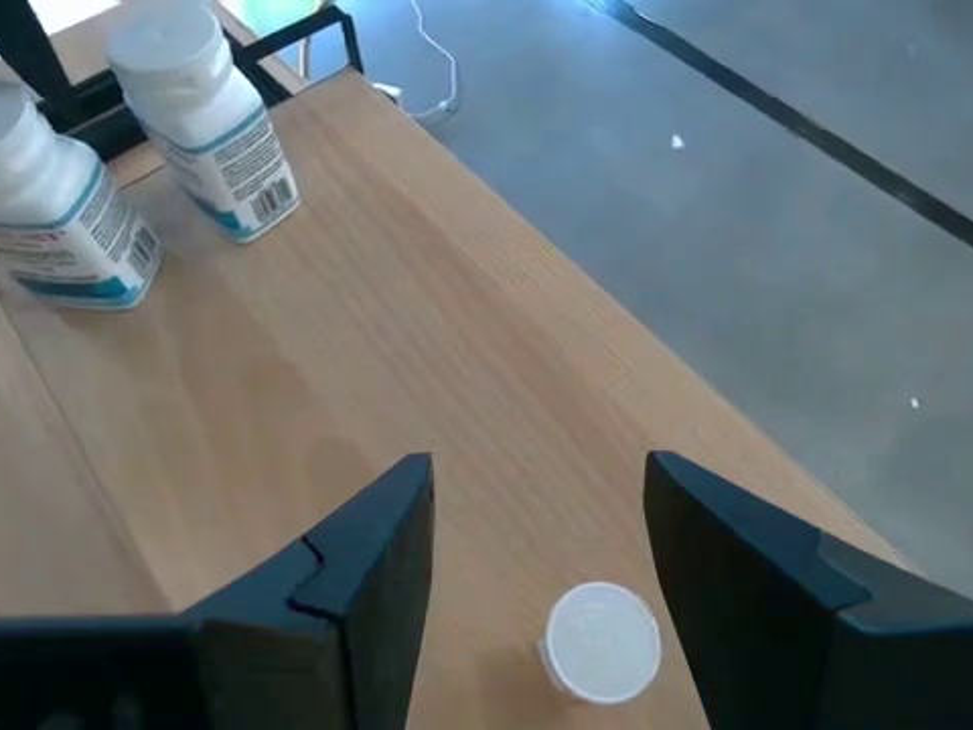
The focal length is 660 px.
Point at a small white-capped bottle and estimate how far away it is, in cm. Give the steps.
Location: (601, 643)
Opposite edges: (546, 629), (660, 658)
Size in the image = √((660 − 546)² + (658 − 629)²) = 118 px
True size ≈ 2.7 cm
Distance = focal length × true size ÷ size in the image = 660 × 2.7 ÷ 118 = 15.1 cm
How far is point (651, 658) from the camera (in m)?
0.149
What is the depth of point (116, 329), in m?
0.266
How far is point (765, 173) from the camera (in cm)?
161.8
